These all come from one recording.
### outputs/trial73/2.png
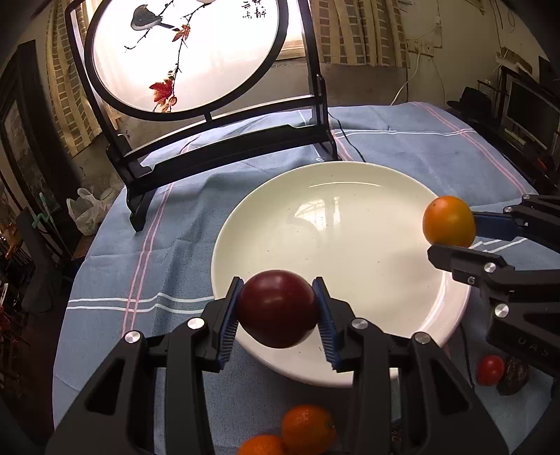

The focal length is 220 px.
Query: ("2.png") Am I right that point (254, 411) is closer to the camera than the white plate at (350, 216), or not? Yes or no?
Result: yes
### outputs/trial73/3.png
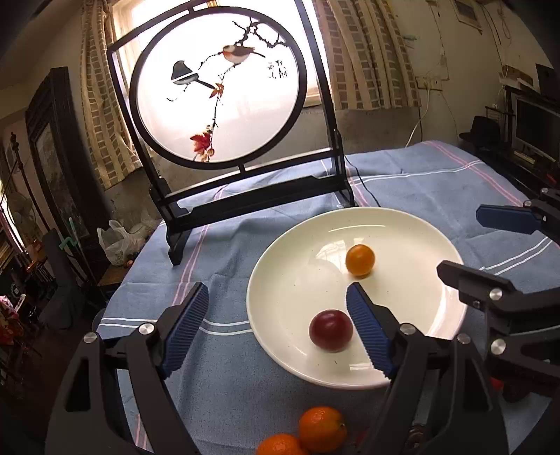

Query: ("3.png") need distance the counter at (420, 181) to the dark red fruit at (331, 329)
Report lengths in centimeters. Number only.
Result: 39.3
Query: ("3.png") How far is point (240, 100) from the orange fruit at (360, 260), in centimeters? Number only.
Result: 29.4
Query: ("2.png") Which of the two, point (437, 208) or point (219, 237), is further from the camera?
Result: point (219, 237)
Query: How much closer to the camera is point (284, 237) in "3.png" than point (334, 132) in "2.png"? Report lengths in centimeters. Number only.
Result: 9.7
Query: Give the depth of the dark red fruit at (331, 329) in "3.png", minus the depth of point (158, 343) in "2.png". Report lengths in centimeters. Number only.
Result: 9.9
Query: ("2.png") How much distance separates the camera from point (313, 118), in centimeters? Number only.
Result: 32.2
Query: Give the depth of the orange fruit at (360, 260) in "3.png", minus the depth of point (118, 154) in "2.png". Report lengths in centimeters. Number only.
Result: -4.0
